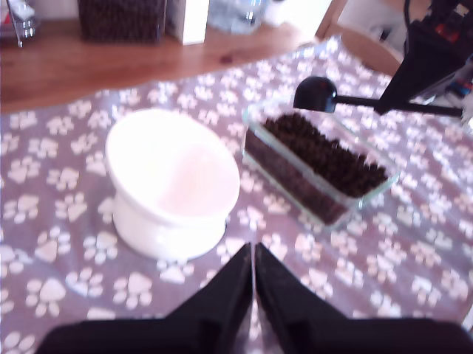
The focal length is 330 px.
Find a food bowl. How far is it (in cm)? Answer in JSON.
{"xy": [174, 175], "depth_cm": 34.4}
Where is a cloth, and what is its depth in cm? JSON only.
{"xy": [397, 261], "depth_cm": 37.9}
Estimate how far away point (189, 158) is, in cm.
35.7
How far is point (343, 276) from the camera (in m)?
0.349
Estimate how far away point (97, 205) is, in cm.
34.5
